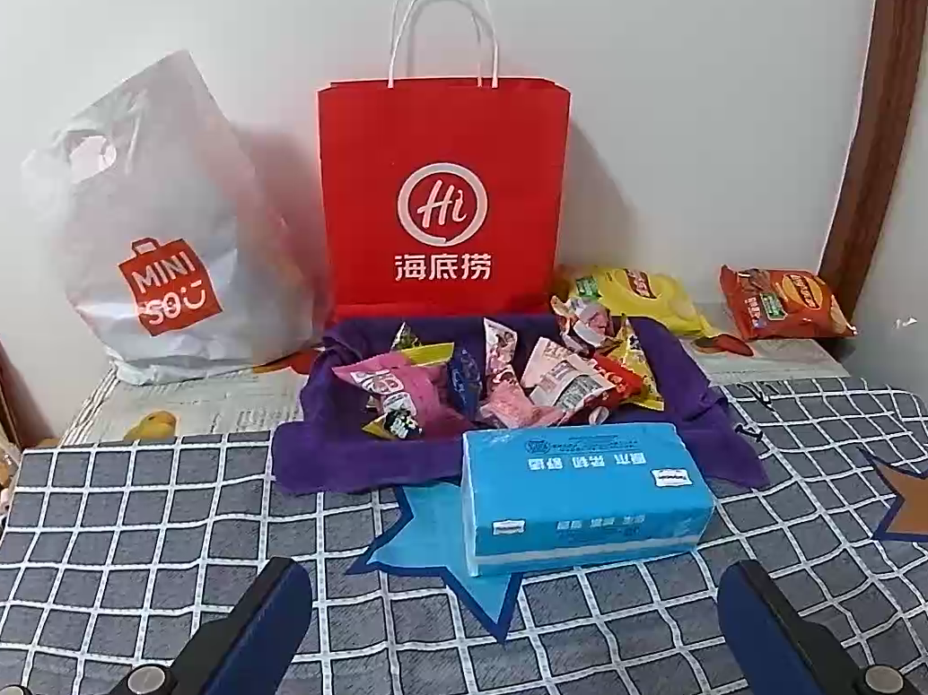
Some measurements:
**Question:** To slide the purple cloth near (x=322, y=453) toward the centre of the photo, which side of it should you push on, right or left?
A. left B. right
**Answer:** A

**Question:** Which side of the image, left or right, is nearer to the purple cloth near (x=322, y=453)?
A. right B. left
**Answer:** B

